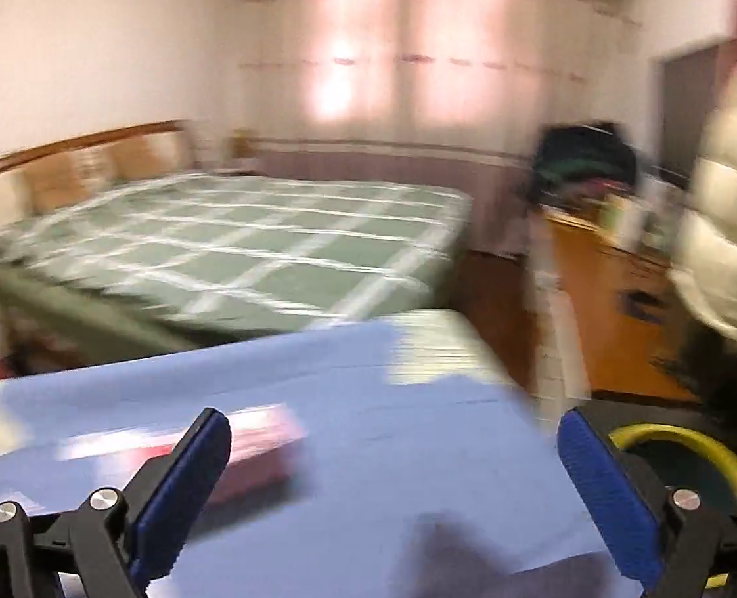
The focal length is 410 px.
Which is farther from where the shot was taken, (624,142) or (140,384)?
(624,142)

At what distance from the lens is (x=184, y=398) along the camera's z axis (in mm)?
358

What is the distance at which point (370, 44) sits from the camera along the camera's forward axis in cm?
266.2

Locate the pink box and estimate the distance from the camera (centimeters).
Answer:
(255,449), 26.8 centimeters

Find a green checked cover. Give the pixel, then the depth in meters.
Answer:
[262,245], 1.340 meters

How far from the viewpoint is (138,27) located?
199.5 centimetres

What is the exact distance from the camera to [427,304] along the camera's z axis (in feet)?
3.639

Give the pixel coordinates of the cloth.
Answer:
[393, 396]

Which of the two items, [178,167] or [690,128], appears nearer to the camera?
[690,128]

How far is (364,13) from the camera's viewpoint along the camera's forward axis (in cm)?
255.7

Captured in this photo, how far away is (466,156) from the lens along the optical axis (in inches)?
108.87

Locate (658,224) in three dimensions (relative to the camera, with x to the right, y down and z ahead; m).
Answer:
(1.305, -0.343, 1.463)

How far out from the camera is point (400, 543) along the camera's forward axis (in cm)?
23.9

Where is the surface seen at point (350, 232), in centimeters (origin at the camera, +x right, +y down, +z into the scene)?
(-6.6, -23.9, 144.6)

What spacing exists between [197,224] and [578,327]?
148.5 cm

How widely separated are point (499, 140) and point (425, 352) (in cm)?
266.1

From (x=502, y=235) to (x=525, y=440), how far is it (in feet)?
8.882

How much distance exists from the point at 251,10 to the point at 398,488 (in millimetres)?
3800

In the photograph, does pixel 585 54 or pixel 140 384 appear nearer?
pixel 140 384

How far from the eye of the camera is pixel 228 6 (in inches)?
106.06
